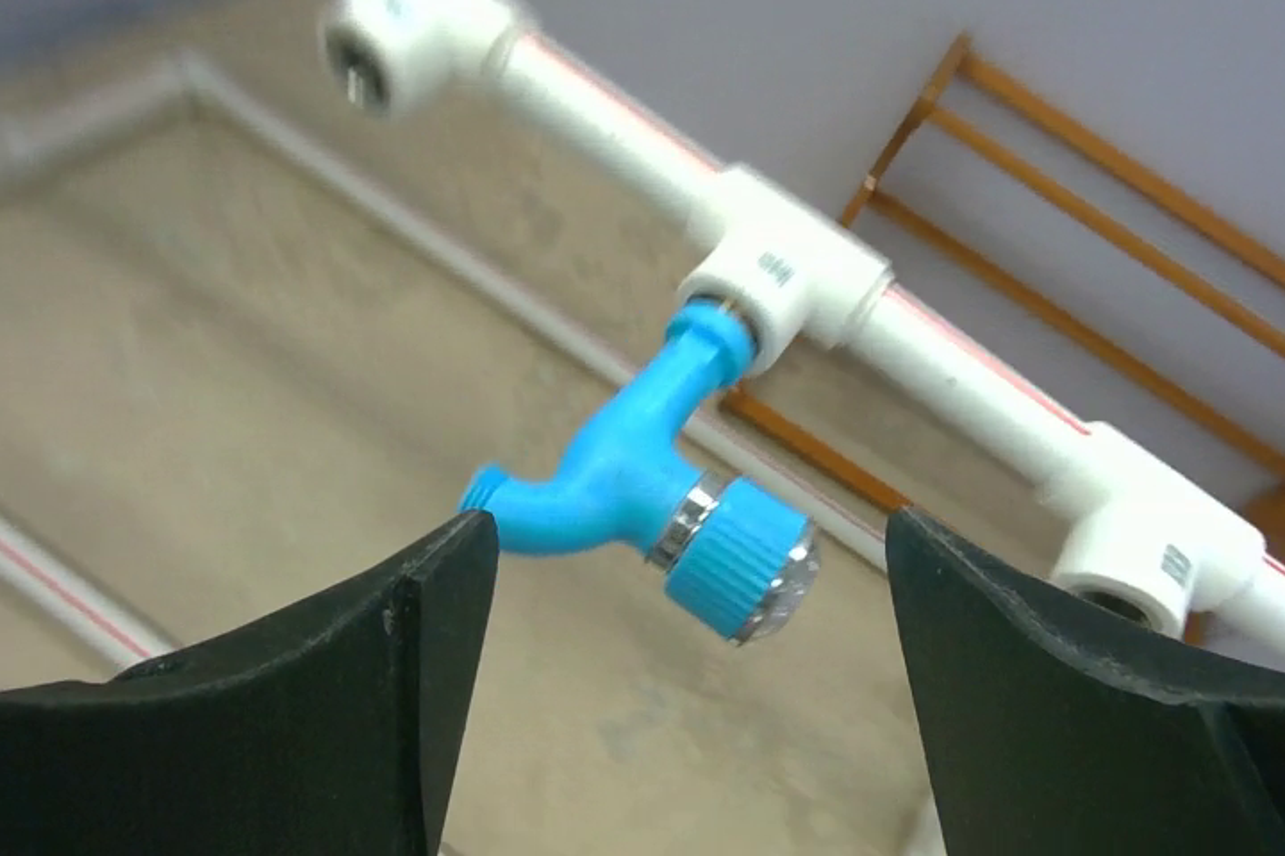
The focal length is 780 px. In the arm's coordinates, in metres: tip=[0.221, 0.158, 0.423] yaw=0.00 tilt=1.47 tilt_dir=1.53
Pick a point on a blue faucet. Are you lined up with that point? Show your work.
Blue faucet: at (709, 526)
Going straight down, the gripper lands at: (506, 804)
Offset right in the picture ≈ 0.017 m
Offset up in the picture ≈ 0.021 m
Picture right, in the arm's axes = (cos(yaw), sin(yaw)) = (cos(0.00), sin(0.00)) = (1.000, 0.000)
Picture up, in the arm's axes = (-sin(yaw), cos(yaw)) = (0.000, 1.000)
Move = offset right · picture right + offset up · picture up = 0.017 · (1.000, 0.000) + 0.021 · (0.000, 1.000) = (0.017, 0.021) m
New position = tip + move = (0.221, 0.158) + (0.017, 0.021) = (0.238, 0.179) m
Length of the move = √(0.017² + 0.021²) = 0.027 m
Lined up (within 0.02 m)? 0.027 ≥ 0.02, so no
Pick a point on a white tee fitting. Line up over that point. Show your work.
White tee fitting: at (1160, 557)
Going straight down, the gripper lands at: (506, 804)
Offset right in the picture ≈ 0.151 m
Offset up in the picture ≈ 0.023 m
Picture right, in the arm's axes = (cos(yaw), sin(yaw)) = (cos(0.00), sin(0.00)) = (1.000, 0.000)
Picture up, in the arm's axes = (-sin(yaw), cos(yaw)) = (0.000, 1.000)
Move = offset right · picture right + offset up · picture up = 0.151 · (1.000, 0.000) + 0.023 · (0.000, 1.000) = (0.151, 0.023) m
New position = tip + move = (0.221, 0.158) + (0.151, 0.023) = (0.372, 0.181) m
Length of the move = √(0.151² + 0.023²) = 0.153 m
Lined up before the move (within 0.02 m)? 0.153 ≥ 0.02, so no
